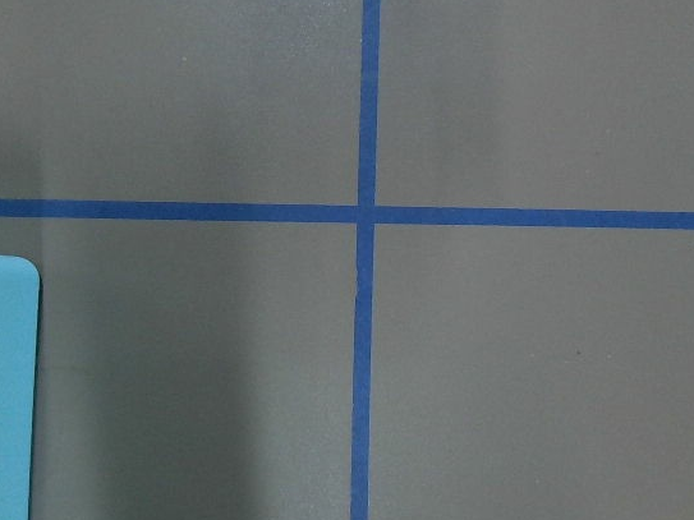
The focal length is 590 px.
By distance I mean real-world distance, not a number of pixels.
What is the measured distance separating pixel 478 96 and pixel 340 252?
12.4 centimetres

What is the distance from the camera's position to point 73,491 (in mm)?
346

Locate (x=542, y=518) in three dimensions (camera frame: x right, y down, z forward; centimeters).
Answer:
(11.8, 15.6, 36.0)

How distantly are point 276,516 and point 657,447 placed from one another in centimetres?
23.4

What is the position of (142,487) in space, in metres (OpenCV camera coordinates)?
(-0.120, 0.134, 0.348)

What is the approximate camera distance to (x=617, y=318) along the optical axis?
0.36 metres

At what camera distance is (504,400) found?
357 millimetres

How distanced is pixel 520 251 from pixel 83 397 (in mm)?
272

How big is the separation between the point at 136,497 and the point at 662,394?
32.1 cm

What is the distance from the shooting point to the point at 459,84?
0.35m

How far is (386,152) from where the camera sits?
0.35 meters

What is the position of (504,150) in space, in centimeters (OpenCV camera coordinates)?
(9.4, -6.6, 35.1)

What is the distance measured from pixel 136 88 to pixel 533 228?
248 mm

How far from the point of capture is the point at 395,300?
1.154 ft

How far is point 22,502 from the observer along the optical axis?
335 mm

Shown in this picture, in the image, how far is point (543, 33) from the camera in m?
0.35

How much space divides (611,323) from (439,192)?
131 millimetres

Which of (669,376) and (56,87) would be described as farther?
(669,376)

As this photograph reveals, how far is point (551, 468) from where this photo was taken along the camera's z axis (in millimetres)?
359
